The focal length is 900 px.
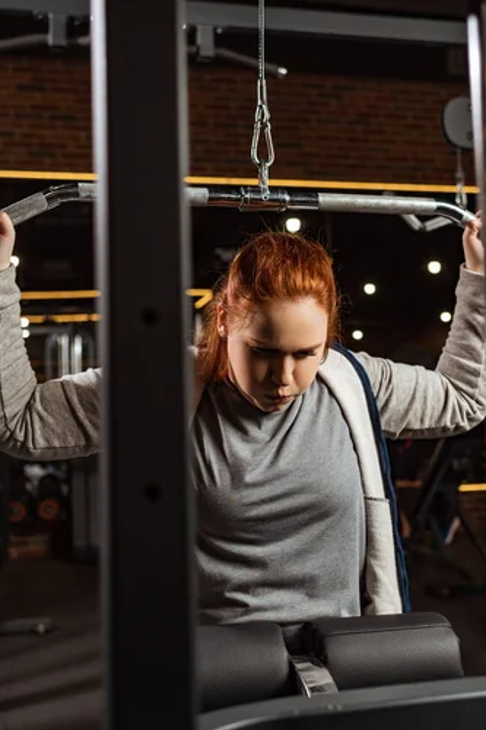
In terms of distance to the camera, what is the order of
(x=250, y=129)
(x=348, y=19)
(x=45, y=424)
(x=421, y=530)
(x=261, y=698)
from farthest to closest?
(x=250, y=129) > (x=421, y=530) > (x=348, y=19) > (x=45, y=424) > (x=261, y=698)

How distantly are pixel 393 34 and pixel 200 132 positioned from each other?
2.99 m

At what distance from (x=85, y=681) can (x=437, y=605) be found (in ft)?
6.04

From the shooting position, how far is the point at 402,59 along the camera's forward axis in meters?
5.38

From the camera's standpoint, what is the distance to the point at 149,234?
18.6 inches

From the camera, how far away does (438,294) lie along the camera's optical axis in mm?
5835

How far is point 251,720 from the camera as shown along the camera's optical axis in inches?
24.5

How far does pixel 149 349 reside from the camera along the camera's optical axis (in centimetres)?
47

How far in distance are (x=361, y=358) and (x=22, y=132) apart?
496cm

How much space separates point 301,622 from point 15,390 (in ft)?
1.93

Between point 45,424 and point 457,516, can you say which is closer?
point 45,424

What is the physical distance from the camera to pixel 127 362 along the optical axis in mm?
468

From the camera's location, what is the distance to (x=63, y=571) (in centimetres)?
552

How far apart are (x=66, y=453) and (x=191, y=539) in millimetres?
1061

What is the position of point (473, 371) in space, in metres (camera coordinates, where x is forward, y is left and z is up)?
(1.69, -0.43, -0.01)

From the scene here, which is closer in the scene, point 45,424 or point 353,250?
point 45,424

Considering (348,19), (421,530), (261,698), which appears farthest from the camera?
(421,530)

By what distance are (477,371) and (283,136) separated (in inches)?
196

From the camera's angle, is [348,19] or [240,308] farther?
[348,19]

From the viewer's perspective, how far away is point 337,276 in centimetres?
567

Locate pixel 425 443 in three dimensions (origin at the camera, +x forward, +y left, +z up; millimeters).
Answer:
(5431, -1100, -470)

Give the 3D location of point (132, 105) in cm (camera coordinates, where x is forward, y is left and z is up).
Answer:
(47, 6, 14)

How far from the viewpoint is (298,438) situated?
1.57m
